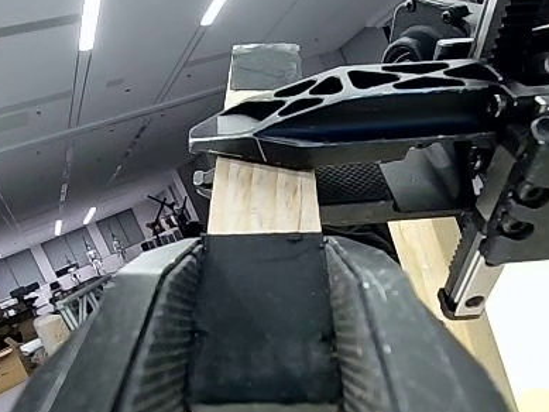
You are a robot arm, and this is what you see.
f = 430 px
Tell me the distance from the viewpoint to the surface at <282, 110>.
115 mm
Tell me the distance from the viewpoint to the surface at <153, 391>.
58 mm
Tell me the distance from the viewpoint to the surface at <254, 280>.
89 mm
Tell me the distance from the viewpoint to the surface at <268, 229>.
101 mm
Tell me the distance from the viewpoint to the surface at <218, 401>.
73 mm
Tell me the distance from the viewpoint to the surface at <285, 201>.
110 mm
